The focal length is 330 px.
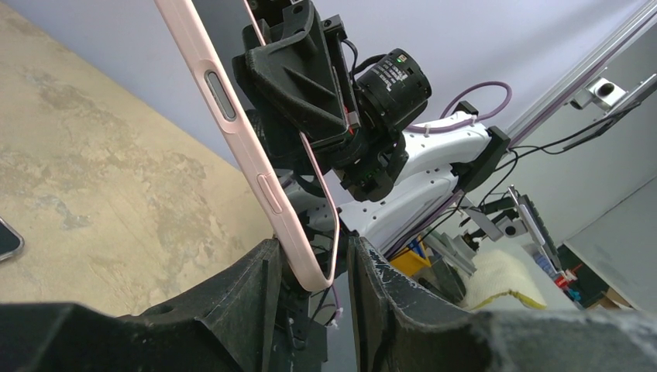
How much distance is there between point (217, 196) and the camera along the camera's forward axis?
1.983 ft

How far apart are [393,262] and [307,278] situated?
764 millimetres

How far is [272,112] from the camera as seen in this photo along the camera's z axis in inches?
6.79

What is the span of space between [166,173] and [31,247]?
244 millimetres

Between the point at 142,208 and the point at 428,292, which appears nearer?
the point at 428,292

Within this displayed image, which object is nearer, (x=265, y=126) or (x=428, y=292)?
(x=428, y=292)

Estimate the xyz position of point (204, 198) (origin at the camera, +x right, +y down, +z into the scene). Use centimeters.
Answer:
(-22.2, 1.5, 57.5)

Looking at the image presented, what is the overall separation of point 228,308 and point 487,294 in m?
1.949

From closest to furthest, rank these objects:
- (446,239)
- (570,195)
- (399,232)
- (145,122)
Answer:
(145,122), (399,232), (446,239), (570,195)

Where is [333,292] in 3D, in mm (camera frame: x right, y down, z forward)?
(0, 191, 615)

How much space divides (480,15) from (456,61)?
0.091 meters

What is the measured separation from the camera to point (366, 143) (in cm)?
31.8

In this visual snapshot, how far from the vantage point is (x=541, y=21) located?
64.3 cm

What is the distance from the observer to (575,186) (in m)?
2.582

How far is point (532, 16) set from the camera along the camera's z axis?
0.639m

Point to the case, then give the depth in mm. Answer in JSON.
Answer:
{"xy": [232, 123], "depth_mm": 121}

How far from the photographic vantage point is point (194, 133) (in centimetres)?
72.1

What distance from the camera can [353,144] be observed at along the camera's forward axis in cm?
29.5
